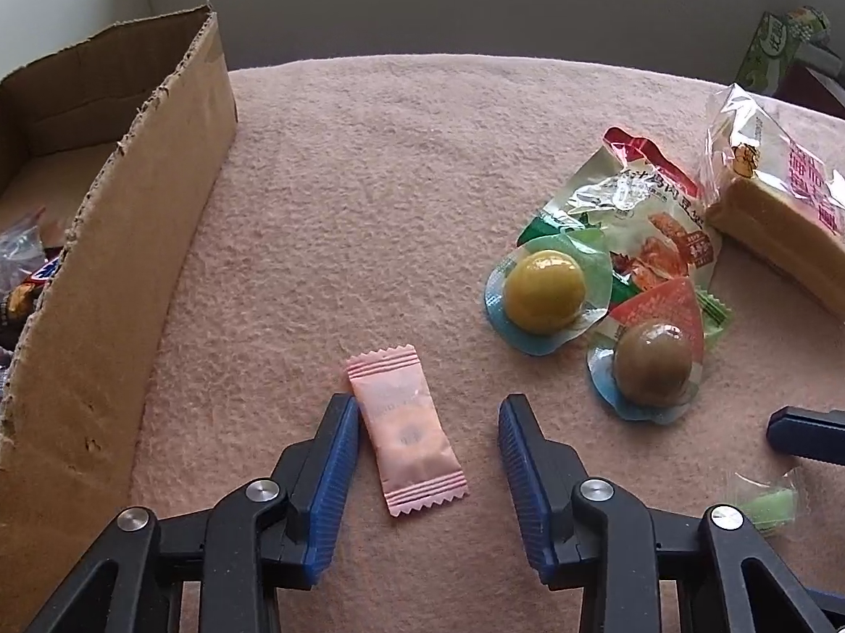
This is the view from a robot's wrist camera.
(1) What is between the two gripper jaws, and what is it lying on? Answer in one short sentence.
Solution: A small pink wrapped packet is between the jaws, lying on a fuzzy pinkish cloth.
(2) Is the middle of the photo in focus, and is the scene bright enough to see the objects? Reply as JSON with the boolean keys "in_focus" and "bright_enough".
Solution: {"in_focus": true, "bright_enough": true}
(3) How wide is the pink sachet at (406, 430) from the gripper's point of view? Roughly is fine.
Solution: 20 millimeters
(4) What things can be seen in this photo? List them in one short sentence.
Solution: There is a cardboard box with packets in it, a pink packet, two round items in clear-and-blue packs, a colourful food packet, a bread-like item in clear wrap, a small green wrapped item, and dark gripper parts on a pinkish cloth.
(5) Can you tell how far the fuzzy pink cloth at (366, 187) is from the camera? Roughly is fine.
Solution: 172 millimeters
